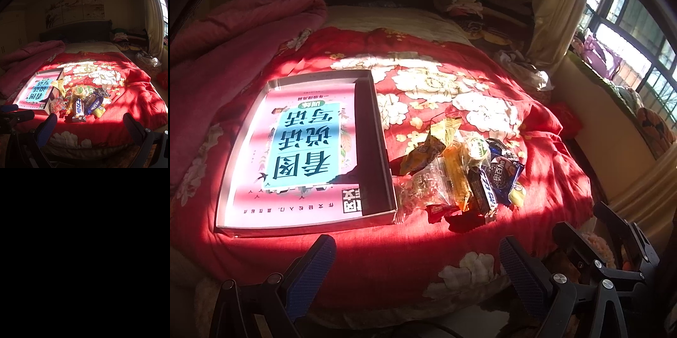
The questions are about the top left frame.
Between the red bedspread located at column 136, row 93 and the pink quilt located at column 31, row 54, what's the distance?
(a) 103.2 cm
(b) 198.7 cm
a
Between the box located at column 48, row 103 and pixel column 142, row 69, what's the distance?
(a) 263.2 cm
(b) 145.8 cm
b
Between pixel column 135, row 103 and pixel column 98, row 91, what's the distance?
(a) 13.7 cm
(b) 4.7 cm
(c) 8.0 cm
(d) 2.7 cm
a
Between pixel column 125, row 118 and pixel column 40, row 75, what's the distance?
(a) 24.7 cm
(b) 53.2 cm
b
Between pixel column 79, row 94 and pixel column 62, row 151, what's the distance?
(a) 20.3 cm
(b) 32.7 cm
a
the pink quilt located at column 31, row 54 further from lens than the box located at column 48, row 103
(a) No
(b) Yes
b
